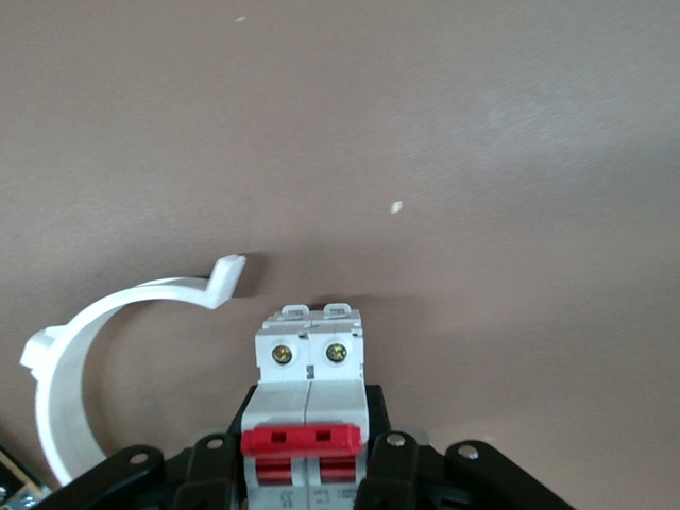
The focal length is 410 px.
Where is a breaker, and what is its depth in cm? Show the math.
Location: (311, 398)
Edges: (245, 406), (367, 406)
Apparent span = 367 - 245 = 122 px
Actual span ≈ 3.7 cm
Distance = focal length × actual span / apparent span = 410 × 3.7 / 122 = 12.4 cm
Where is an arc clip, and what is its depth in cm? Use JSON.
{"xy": [69, 366], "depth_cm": 18.7}
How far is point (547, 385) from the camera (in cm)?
18.6
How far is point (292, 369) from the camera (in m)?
0.138
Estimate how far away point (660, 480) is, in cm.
18.8
